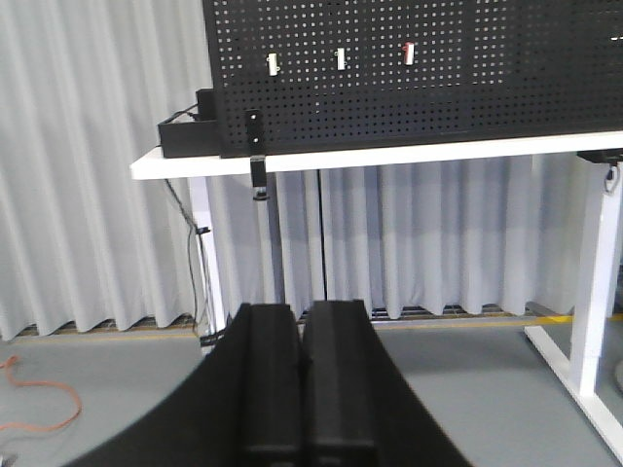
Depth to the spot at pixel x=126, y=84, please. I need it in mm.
1626 millimeters

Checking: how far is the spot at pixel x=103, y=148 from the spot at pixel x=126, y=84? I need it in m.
0.249 meters

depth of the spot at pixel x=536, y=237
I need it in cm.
177.3 centimeters

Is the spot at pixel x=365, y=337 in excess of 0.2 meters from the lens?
nope

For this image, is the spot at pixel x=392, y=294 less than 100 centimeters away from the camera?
nope

